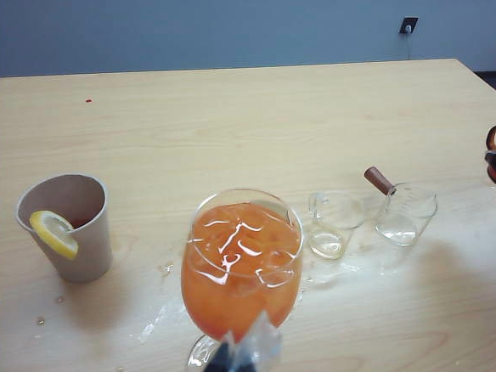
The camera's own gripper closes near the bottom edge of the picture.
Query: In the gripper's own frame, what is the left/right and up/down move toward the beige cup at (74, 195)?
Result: 0.187m to the left; 0.099m down
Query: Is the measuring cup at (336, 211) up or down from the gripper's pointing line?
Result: down
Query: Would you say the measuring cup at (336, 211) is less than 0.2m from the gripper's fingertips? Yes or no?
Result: no
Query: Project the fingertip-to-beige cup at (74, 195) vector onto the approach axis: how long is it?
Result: 0.274m
